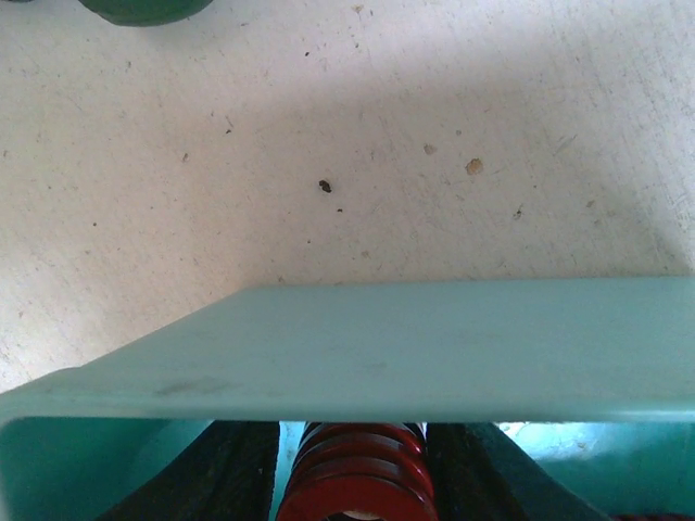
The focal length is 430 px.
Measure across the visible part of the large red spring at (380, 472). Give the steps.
Real span ~ 2.5 cm
Edge pixels: (292, 472), (428, 472)
Apparent span = 428 - 292 = 136 px
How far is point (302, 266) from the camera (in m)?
0.118
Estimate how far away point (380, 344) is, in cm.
6.7
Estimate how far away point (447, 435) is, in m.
0.074
